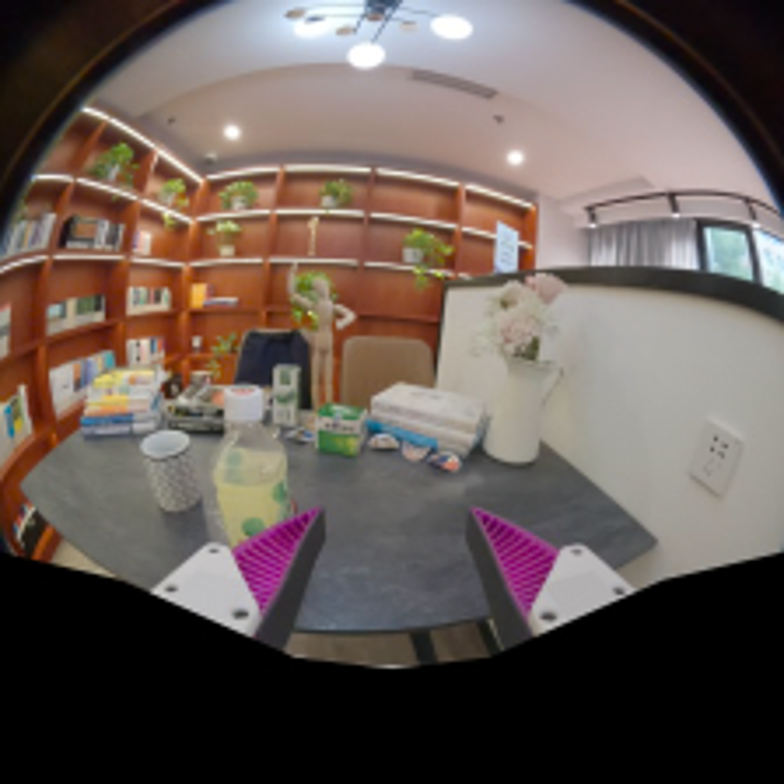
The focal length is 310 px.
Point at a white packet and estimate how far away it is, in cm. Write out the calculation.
Location: (428, 418)
Edge pixels: (371, 402), (480, 429)
Size in the image = √((480 - 371)² + (429 - 402)²) = 112 px
Real size ≈ 24.0 cm
Depth = focal length · real size / size in the image = 310 · 24.0 / 112 = 66.4 cm
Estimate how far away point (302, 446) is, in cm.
58.5
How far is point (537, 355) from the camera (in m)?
0.585
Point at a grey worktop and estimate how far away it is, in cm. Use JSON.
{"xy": [393, 533], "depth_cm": 37.3}
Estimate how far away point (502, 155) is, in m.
1.794
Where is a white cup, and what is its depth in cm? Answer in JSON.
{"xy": [169, 467], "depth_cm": 30.7}
